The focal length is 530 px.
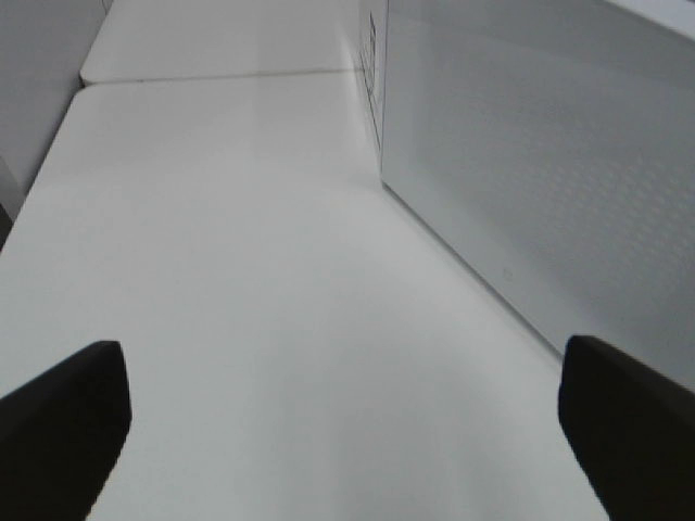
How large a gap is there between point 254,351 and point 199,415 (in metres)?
0.048

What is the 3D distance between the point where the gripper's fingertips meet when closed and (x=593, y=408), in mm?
51

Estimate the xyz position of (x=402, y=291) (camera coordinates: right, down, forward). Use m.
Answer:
(0.038, 0.037, 0.359)

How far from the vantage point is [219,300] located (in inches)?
14.23

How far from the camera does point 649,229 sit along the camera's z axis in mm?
236

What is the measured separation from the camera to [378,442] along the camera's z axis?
0.294 m

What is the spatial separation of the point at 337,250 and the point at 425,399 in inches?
4.95

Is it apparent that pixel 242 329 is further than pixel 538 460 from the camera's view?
Yes

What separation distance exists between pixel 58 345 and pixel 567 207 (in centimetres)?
31.5

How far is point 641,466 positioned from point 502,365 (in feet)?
0.768

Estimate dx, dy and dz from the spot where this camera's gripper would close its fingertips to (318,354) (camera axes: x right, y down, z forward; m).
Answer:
(-0.016, 0.041, 0.210)

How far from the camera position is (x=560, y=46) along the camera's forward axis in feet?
0.794

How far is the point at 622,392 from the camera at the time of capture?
0.323 ft

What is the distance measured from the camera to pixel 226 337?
0.342m

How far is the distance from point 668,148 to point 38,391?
8.91 inches

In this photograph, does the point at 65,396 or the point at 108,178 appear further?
the point at 108,178

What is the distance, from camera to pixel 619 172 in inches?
9.41

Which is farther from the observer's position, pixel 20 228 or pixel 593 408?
pixel 20 228

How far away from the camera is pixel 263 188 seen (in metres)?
0.433

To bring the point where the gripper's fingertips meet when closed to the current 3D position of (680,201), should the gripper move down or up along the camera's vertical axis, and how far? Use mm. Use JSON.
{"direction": "up", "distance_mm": 46}

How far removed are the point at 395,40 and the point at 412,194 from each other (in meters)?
0.111

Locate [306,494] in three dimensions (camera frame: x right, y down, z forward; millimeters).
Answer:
(-20, 132, 277)

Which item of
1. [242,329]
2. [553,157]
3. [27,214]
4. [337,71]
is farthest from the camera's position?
[337,71]

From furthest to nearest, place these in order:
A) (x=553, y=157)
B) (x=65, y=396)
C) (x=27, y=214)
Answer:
(x=27, y=214) → (x=553, y=157) → (x=65, y=396)

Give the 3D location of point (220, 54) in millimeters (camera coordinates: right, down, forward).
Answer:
(-132, -194, 572)

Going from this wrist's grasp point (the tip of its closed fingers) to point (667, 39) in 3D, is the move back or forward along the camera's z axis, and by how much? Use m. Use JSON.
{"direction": "forward", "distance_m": 0.078}

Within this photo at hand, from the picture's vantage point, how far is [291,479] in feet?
0.928
